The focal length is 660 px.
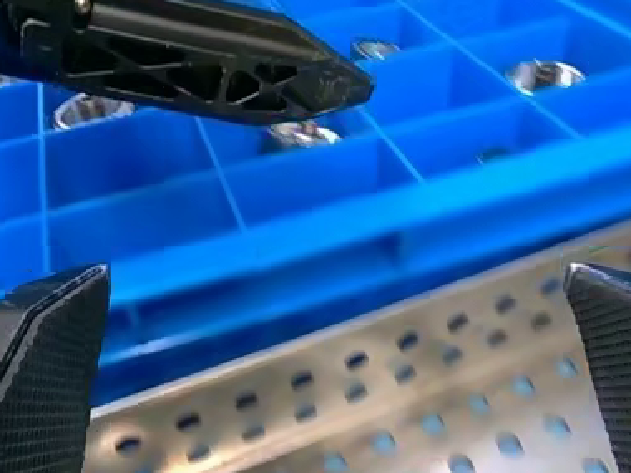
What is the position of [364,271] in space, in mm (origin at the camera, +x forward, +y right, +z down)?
(175, 13, 9)

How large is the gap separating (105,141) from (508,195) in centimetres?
14.7

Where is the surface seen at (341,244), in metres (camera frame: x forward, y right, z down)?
(0.162, 0.006, 0.002)

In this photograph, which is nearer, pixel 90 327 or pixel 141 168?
pixel 90 327

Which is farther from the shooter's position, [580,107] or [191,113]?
[580,107]

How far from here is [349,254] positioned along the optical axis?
0.572 feet

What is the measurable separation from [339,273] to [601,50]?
16.8 cm

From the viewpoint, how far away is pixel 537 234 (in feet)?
0.611

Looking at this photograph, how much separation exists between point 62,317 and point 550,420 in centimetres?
15.0

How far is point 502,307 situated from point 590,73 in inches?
5.46

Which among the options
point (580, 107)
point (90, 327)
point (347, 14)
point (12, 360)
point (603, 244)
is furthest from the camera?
point (347, 14)

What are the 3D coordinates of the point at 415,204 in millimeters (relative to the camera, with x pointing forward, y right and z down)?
(171, 25, -8)

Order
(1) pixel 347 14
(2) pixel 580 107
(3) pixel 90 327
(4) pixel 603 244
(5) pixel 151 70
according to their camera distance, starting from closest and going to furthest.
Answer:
(3) pixel 90 327 → (5) pixel 151 70 → (4) pixel 603 244 → (2) pixel 580 107 → (1) pixel 347 14

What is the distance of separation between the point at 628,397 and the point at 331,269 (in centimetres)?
9.0

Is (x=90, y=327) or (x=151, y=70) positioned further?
(x=151, y=70)

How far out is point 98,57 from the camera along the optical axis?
143 mm

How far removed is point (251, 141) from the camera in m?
0.255

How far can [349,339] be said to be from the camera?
0.545 ft

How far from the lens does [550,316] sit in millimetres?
198

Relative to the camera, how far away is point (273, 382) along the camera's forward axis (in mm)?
164

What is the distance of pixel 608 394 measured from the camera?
0.097 m

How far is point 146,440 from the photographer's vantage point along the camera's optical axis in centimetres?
15.6
